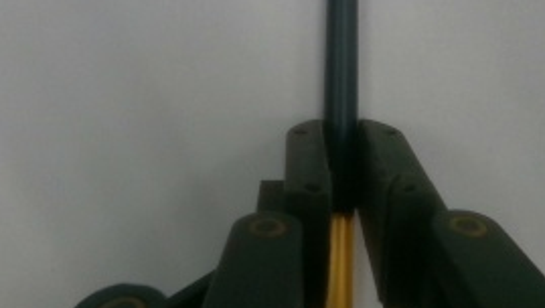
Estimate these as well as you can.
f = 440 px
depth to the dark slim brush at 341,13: 10 centimeters
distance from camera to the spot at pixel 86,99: 11 centimeters
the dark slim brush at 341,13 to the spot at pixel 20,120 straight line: 9 centimeters
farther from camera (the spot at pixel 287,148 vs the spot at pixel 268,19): the spot at pixel 268,19
